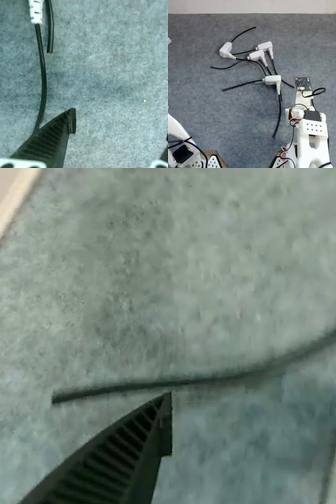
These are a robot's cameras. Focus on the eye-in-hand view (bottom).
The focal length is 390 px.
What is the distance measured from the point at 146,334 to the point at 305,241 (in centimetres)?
5.4

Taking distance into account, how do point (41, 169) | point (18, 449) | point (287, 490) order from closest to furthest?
point (287, 490) < point (18, 449) < point (41, 169)

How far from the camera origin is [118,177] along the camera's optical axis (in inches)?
5.54

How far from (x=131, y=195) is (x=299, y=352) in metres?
0.078

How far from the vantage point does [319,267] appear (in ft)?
0.353

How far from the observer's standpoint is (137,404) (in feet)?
0.388

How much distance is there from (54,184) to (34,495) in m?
0.113

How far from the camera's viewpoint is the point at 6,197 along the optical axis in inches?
6.31

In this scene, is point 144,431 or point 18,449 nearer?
point 144,431

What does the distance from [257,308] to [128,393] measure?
0.152 ft

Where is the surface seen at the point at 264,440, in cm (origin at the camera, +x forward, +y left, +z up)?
(10.3, -2.6, -2.8)

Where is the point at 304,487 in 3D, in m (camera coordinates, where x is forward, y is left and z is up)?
(0.097, -0.034, -0.038)

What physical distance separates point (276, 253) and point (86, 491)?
0.265 ft

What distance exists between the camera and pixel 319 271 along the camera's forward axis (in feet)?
0.352

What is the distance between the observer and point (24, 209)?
0.505 ft

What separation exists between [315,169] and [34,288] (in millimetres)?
100

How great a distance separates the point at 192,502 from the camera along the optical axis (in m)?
0.106

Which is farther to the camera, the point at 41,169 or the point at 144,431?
the point at 41,169

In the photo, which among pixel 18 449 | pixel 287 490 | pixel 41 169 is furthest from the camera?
pixel 41 169

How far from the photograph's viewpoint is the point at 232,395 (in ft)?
0.356

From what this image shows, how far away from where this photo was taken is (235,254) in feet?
0.386

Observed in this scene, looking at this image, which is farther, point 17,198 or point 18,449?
point 17,198

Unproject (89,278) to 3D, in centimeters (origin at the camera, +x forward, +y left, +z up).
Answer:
(13.5, 2.6, 1.9)
